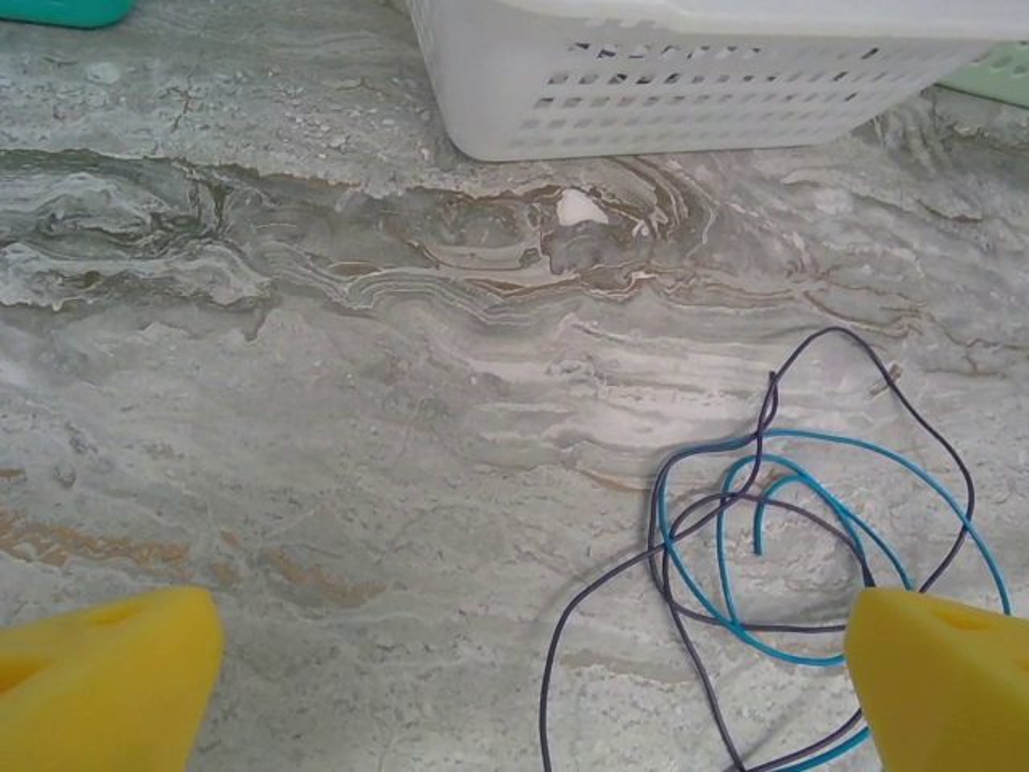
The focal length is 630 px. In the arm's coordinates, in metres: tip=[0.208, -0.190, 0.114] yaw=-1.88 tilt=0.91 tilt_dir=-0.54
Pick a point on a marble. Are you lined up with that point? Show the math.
Marble: at (333, 377)
Going straight down, the gripper lands at: (434, 649)
Offset right in the image ≈ -0.037 m
Offset up in the image ≈ 0.080 m
Image right, in the arm's axes = (cos(yaw), sin(yaw)) = (cos(-1.88), sin(-1.88)) = (-0.304, -0.953)
Image up, in the arm's axes = (-sin(yaw), cos(yaw)) = (0.953, -0.304)
Move = offset right × image right + offset up × image up = -0.037 × (-0.304, -0.953) + 0.080 × (0.953, -0.304) = (0.087, 0.011) m
Goal = tip + move = (0.208, -0.190) + (0.087, 0.011) = (0.295, -0.179) m
Distance to move = √(0.087² + 0.011²) = 0.088 m
Lined up (within 0.02 m)? 0.088 ≥ 0.02, so no
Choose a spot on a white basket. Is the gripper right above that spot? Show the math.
White basket: at (537, 79)
Going straight down, the gripper lands at: (434, 649)
Offset right in the image ≈ 0.012 m
Offset up in the image ≈ 0.156 m
Image right, in the arm's axes = (cos(yaw), sin(yaw)) = (cos(-1.88), sin(-1.88)) = (-0.304, -0.953)
Image up, in the arm's axes = (-sin(yaw), cos(yaw)) = (0.953, -0.304)
Move = offset right × image right + offset up × image up = 0.012 × (-0.304, -0.953) + 0.156 × (0.953, -0.304) = (0.145, -0.059) m
Goal = tip + move = (0.208, -0.190) + (0.145, -0.059) = (0.353, -0.249) m
Distance to move = √(0.145² + (-0.059)²) = 0.157 m
Lined up (within 0.02 m)? 0.157 ≥ 0.02, so no
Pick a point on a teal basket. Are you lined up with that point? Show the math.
Teal basket: at (999, 76)
Going straight down, the gripper lands at: (434, 649)
Offset right in the image ≈ 0.293 m
Offset up in the image ≈ 0.294 m
Image right, in the arm's axes = (cos(yaw), sin(yaw)) = (cos(-1.88), sin(-1.88)) = (-0.304, -0.953)
Image up, in the arm's axes = (-sin(yaw), cos(yaw)) = (0.953, -0.304)
Move = offset right × image right + offset up × image up = 0.293 × (-0.304, -0.953) + 0.294 × (0.953, -0.304) = (0.191, -0.369) m
Goal = tip + move = (0.208, -0.190) + (0.191, -0.369) = (0.399, -0.559) m
Distance to move = √(0.191² + (-0.369)²) = 0.416 m
Lined up (within 0.02 m)? 0.416 ≥ 0.02, so no
